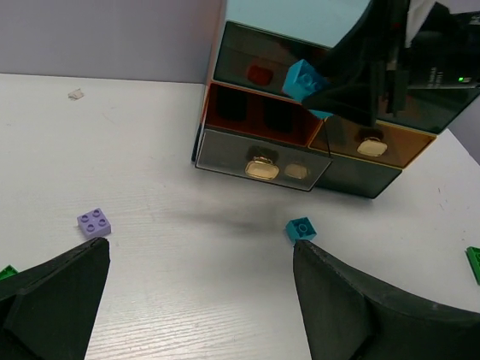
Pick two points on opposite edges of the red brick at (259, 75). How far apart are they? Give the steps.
True size ≈ 3.1 cm
Edge pixels: (248, 71), (271, 80)
Apparent size = √((271 − 248)² + (80 − 71)²) = 25 px
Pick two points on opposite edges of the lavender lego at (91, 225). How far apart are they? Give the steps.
True size ≈ 3.4 cm
Edge pixels: (81, 231), (107, 219)
Apparent size = √((107 − 81)² + (231 − 219)²) = 29 px
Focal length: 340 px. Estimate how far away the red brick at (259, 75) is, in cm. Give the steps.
Distance from the camera = focal length × true size / apparent size = 340 × 3.1 / 25 = 42.2 cm
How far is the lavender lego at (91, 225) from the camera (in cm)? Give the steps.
Distance from the camera = focal length × true size / apparent size = 340 × 3.4 / 29 = 39.9 cm
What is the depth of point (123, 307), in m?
0.396
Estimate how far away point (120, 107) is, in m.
0.592
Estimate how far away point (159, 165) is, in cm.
53.3
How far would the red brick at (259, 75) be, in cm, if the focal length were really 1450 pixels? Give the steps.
Distance from the camera = focal length × true size / apparent size = 1450 × 3.1 / 25 = 179.8 cm
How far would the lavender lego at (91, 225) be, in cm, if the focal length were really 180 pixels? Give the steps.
Distance from the camera = focal length × true size / apparent size = 180 × 3.4 / 29 = 21.1 cm
